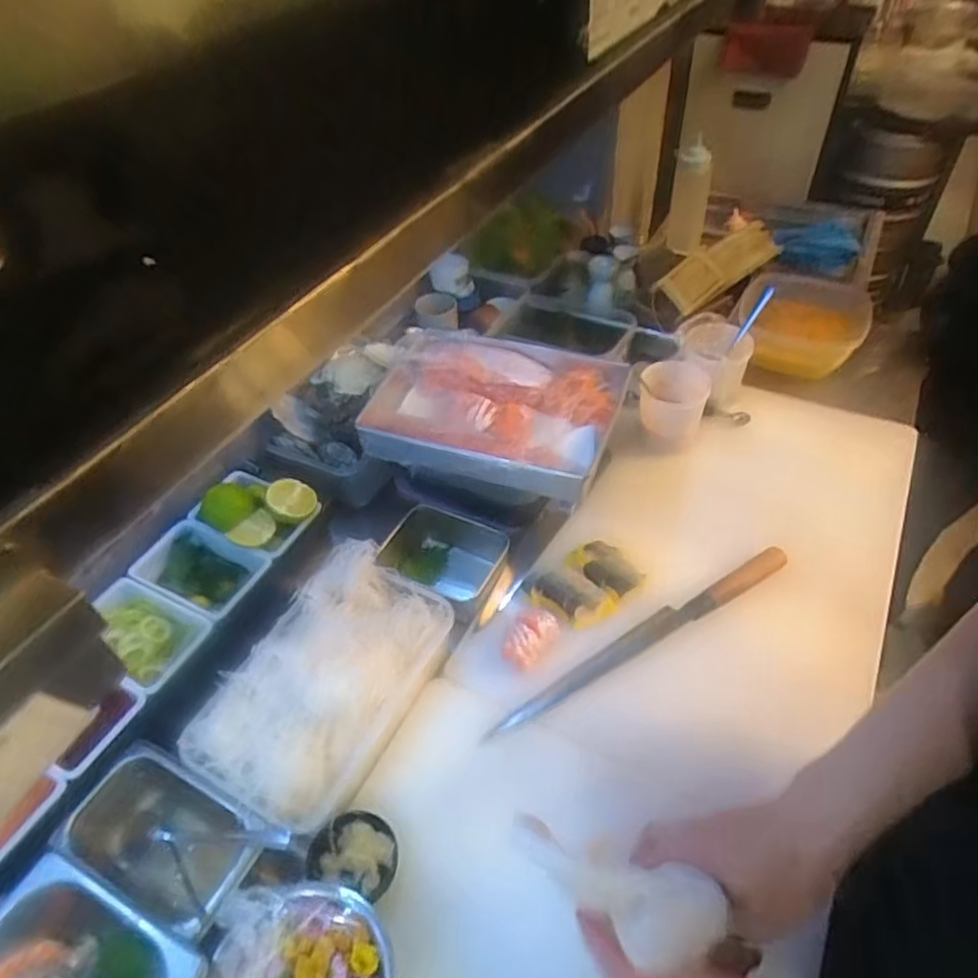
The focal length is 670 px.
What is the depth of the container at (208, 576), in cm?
74.8
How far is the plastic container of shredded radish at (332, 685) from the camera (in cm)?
64.7
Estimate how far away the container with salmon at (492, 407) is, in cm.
81.5
